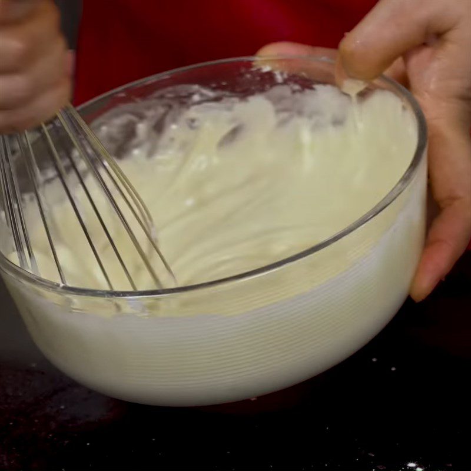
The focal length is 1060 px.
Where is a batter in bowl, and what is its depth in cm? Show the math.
Position in the image: (234, 181)
Opposite edges: (10, 258), (416, 128)
Apparent size = sqrt((416 - 10)^2 + (258 - 128)^2) = 426 px
True size: about 20.5 cm
Distance = focal length * true size / apparent size = 1060 * 20.5 / 426 = 51.0 cm
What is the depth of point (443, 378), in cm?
41.7
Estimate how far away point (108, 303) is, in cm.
37.3
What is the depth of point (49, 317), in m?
0.396
